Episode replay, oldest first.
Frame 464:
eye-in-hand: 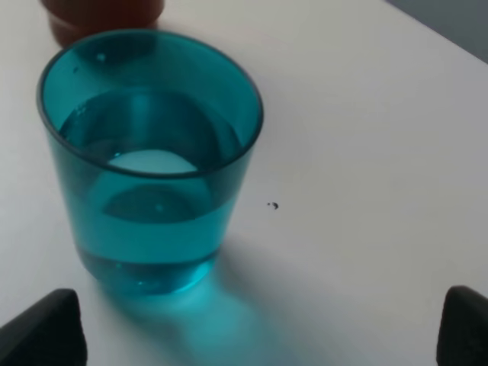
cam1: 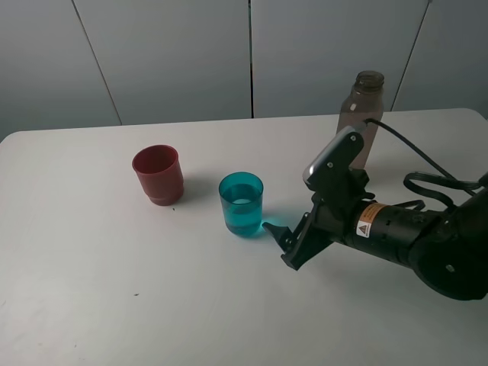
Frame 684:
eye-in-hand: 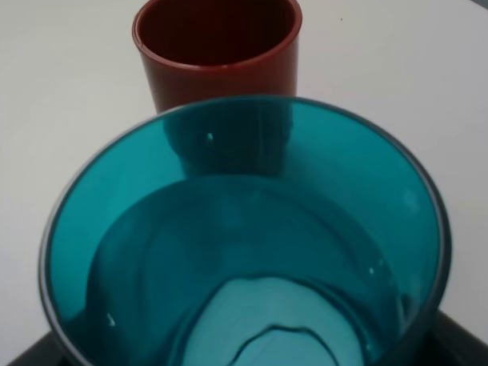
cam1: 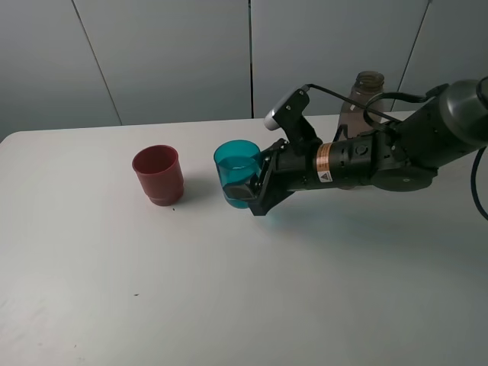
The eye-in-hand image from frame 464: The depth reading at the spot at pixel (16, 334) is 8.6 cm.
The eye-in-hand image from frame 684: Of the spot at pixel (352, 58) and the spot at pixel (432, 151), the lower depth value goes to the spot at pixel (432, 151).
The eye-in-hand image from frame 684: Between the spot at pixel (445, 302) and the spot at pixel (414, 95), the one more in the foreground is the spot at pixel (445, 302).
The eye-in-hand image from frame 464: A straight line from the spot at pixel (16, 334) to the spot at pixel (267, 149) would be 21.7 cm long.
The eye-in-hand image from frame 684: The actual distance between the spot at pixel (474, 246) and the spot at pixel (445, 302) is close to 3.7 cm.
